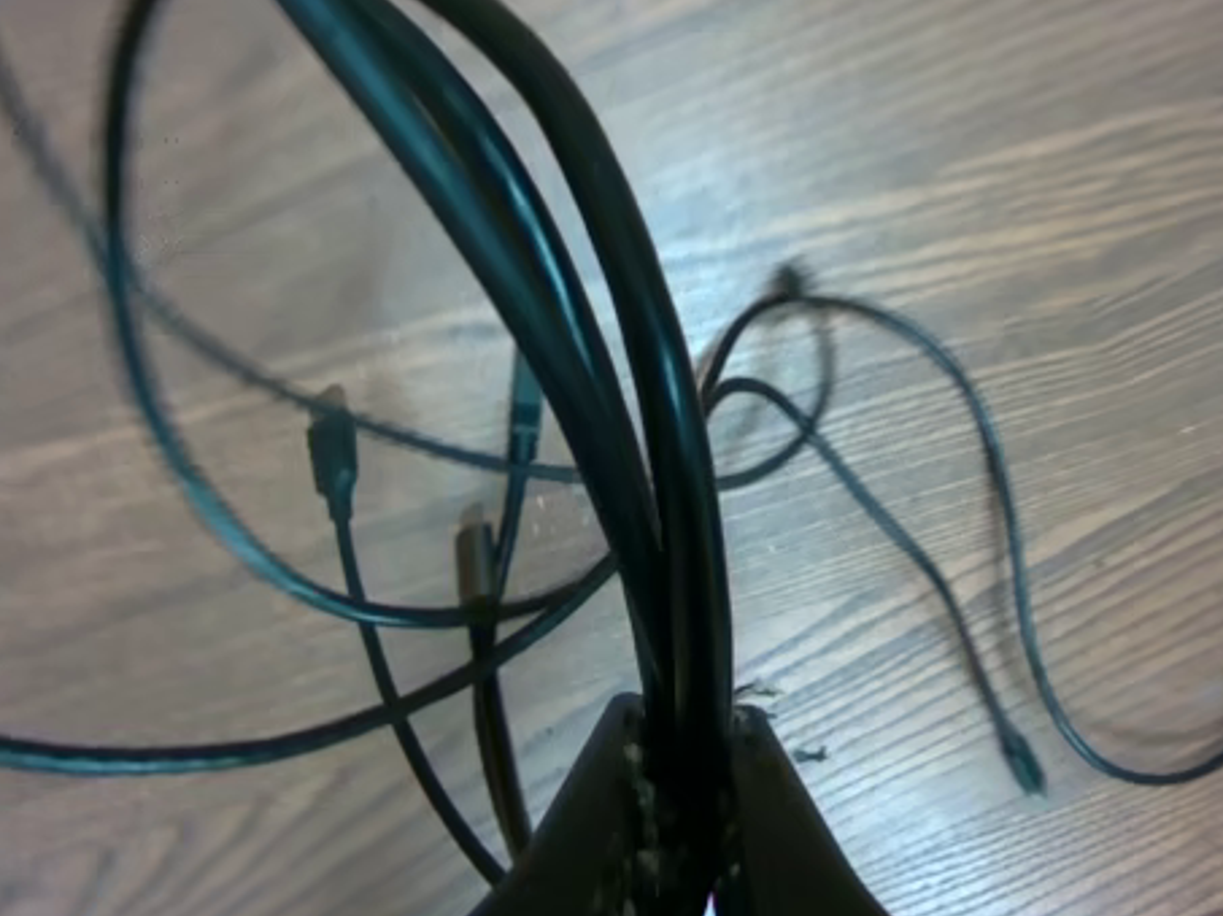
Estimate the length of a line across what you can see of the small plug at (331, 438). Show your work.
True span: about 5.2 cm
Endpoints: (327, 390), (338, 520)
Span in pixels = sqrt((338 - 327)^2 + (520 - 390)^2) = 130 px
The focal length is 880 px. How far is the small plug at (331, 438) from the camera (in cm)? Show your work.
Distance = focal length * true span / span in pixels = 880 * 5.2 / 130 = 35.2 cm
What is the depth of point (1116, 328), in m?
0.386
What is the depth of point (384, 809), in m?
0.357
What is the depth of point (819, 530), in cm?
37.4
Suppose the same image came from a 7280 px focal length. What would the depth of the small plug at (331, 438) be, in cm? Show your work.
Distance = focal length * true span / span in pixels = 7280 * 5.2 / 130 = 291.2 cm
